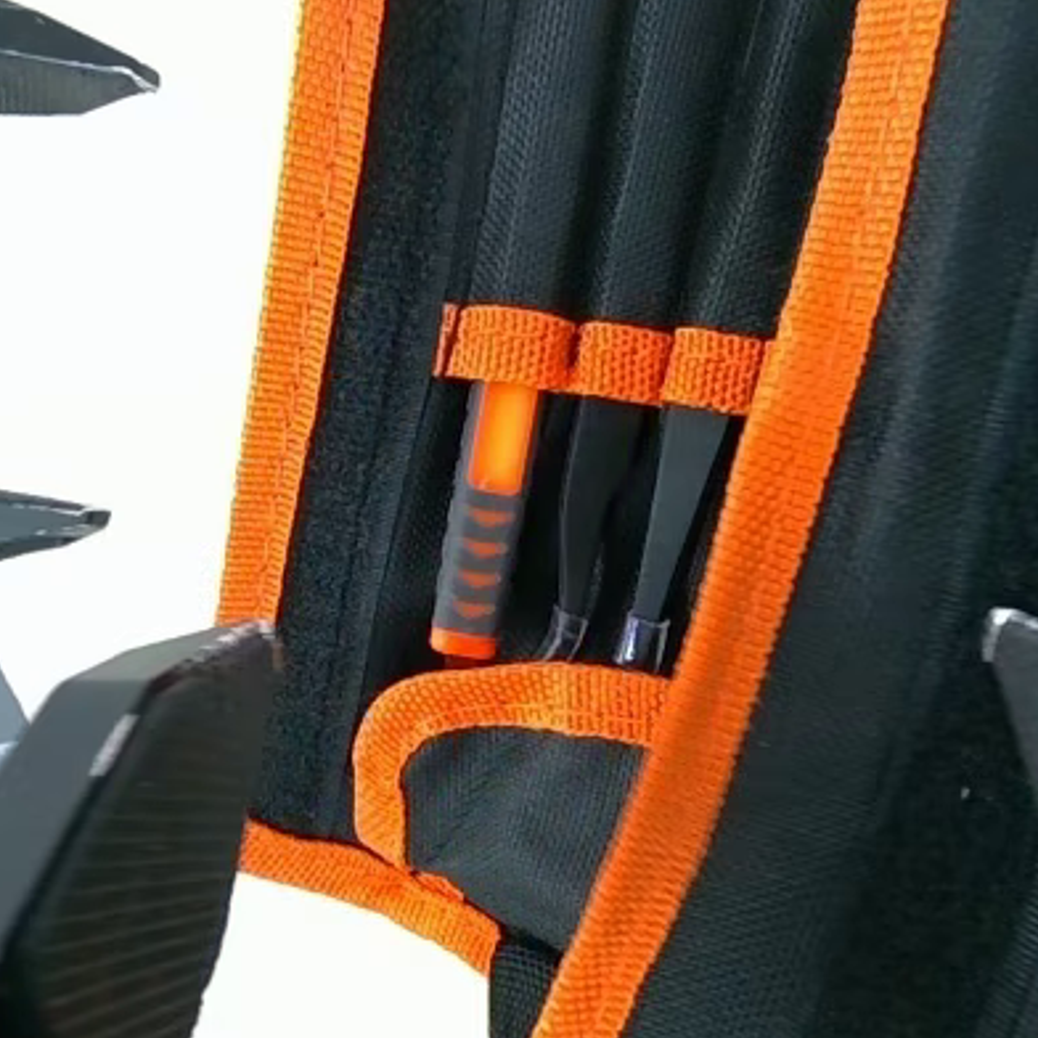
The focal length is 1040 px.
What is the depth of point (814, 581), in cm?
11.3
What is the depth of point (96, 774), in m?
0.07
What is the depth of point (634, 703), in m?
0.13
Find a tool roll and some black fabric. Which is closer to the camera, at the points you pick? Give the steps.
Tool roll: at (758, 319), depth ≈ 12.5 cm
Black fabric: at (512, 803), depth ≈ 14.8 cm
Depths: 12.5 < 14.8
Closer: tool roll
